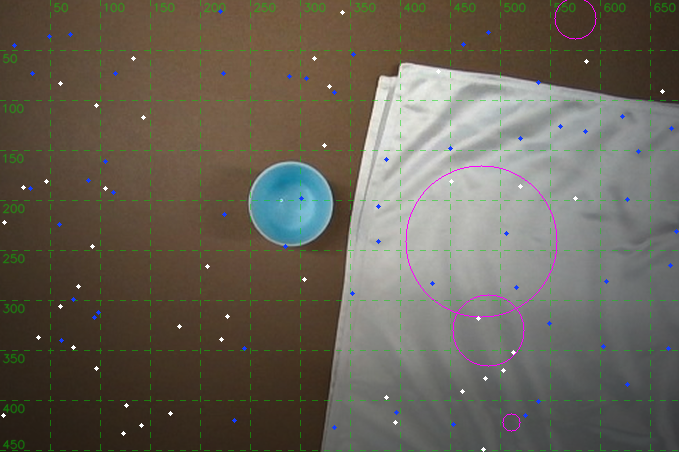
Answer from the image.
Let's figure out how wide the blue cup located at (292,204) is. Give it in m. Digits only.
0.083
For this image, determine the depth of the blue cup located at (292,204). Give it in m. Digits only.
0.559
